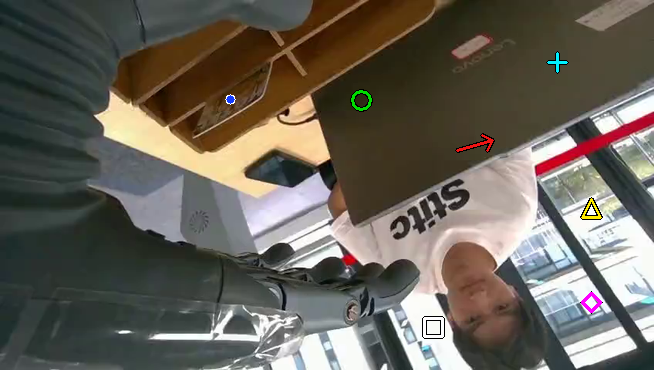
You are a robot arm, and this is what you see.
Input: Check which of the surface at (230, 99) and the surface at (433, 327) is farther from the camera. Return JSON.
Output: {"result": "surface at (433, 327)"}
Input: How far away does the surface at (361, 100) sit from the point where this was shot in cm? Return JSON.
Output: {"result_cm": 36.6}
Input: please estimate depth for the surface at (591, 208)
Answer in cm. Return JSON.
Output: {"result_cm": 308.7}
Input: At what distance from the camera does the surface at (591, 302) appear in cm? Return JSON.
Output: {"result_cm": 297.3}
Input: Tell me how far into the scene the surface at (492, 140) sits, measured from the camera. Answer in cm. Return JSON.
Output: {"result_cm": 26.2}
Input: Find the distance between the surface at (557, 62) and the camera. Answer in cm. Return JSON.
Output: {"result_cm": 28.1}
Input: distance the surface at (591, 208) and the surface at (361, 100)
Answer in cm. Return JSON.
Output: {"result_cm": 366.1}
